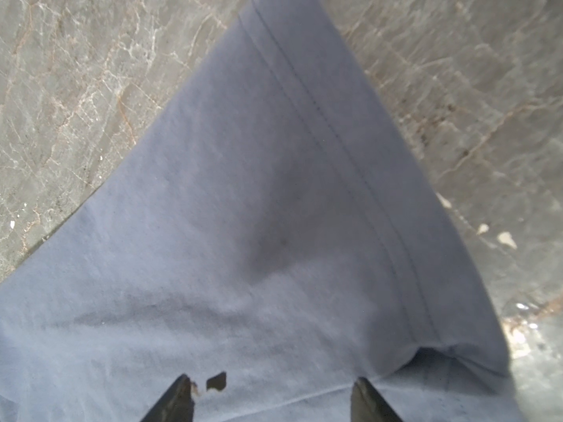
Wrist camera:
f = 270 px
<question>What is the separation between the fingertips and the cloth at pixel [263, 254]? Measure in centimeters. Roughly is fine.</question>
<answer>5</answer>
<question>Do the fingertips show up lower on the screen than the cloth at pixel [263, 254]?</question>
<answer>yes</answer>
